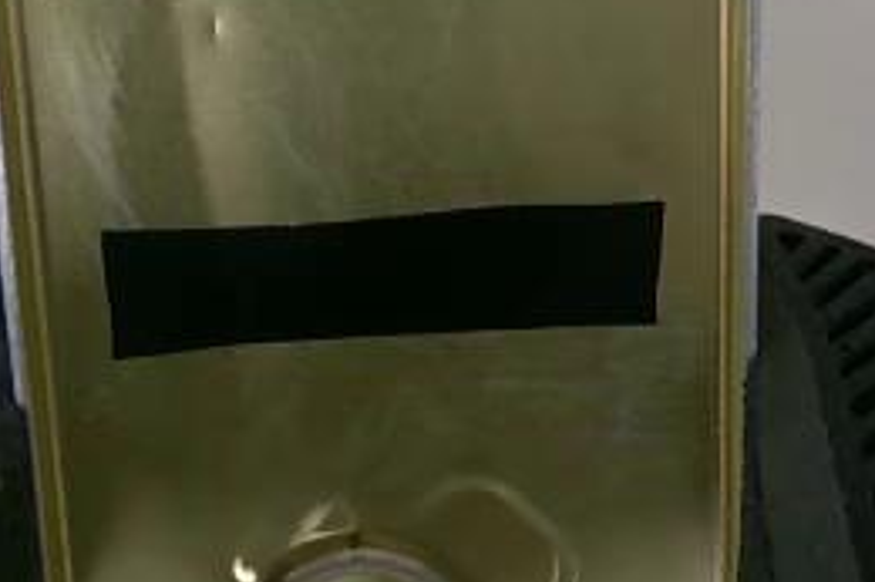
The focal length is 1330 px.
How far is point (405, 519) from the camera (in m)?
0.10
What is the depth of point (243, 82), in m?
0.10
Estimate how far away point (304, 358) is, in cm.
9.8
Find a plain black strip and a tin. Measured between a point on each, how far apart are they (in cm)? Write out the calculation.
Plain black strip: at (479, 267), depth ~ 9.9 cm
Tin: at (365, 8), depth ~ 9.5 cm
Difference across the image ~ 2.1 cm
Depth difference = 9.9 - 9.5 = 0.4 cm
Distance = sqrt(difference across the image**2 + depth difference**2) = sqrt(2.1**2 + 0.4**2) = 2.1 cm
